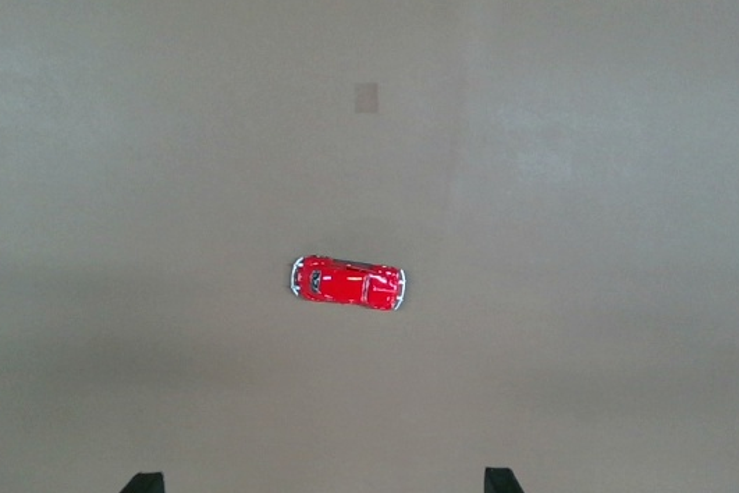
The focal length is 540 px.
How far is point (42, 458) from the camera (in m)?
0.577
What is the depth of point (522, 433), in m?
0.614
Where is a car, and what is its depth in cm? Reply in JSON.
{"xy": [319, 277], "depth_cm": 54.4}
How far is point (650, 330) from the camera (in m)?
0.605
